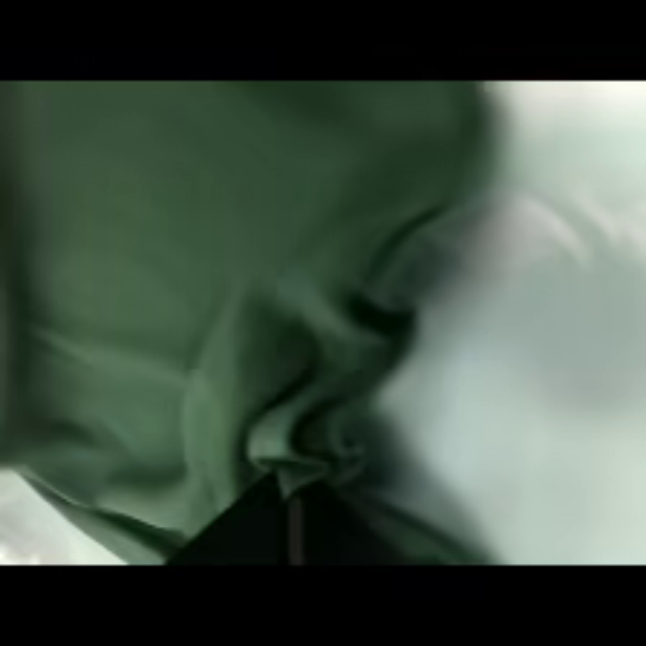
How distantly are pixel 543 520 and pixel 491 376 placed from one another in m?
0.044

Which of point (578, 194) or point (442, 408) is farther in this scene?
point (442, 408)

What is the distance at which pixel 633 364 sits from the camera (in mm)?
138

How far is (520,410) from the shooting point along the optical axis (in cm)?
16.2

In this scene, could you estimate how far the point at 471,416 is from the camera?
0.173m

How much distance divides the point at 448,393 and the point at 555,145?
6.9 cm

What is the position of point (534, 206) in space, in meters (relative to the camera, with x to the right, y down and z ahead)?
(0.052, -0.032, 0.137)

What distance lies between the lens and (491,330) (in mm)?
156

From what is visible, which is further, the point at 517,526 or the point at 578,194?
the point at 517,526

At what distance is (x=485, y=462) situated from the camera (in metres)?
0.177

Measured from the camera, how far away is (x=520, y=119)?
130 mm

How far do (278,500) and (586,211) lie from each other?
97 millimetres

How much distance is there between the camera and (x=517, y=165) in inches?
5.32

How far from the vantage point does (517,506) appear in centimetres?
17.8

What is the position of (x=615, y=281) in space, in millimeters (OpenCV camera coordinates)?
(67, -16, 132)

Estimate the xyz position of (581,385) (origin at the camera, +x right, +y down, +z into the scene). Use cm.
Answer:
(6.7, 0.6, 14.8)

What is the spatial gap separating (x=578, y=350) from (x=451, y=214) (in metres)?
0.041

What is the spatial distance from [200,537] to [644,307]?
0.102 metres

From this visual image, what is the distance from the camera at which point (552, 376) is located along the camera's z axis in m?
0.152

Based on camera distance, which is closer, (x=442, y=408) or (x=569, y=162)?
(x=569, y=162)
